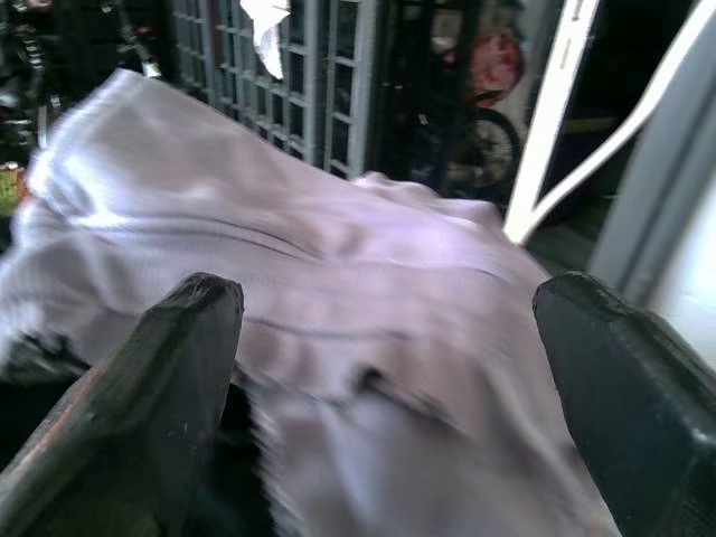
Measured from the camera, point (603,433) is 7.7 centimeters away.
The photo places the lilac garment at pixel (336,280) at a depth of 15.2 centimeters.
Along the camera's viewing axis, point (333,187) is 21.7 centimeters out.
Measured from the camera, the farther of point (199,351) and point (393,392) is point (393,392).
